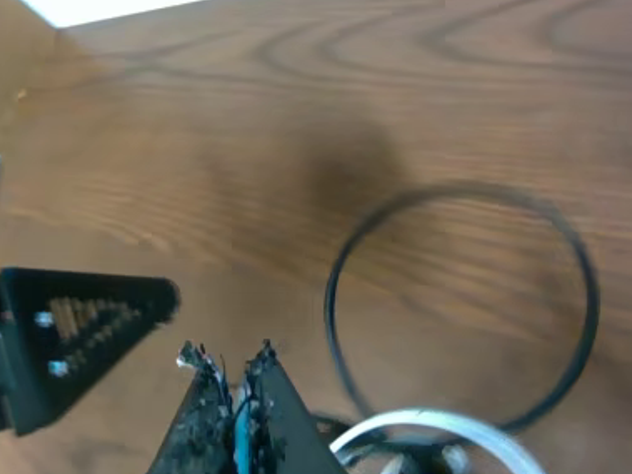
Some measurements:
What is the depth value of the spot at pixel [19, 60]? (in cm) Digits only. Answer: 86.9
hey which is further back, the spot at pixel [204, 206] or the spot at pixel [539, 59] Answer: spot at pixel [204, 206]
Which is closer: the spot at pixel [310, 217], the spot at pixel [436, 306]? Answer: spot at pixel [436, 306]
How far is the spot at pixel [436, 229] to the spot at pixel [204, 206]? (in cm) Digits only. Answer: 24.3
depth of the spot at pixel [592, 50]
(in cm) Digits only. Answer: 43.1
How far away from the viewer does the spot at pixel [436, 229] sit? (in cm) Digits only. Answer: 43.3
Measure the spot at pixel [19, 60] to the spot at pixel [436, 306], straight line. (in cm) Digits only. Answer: 84.0
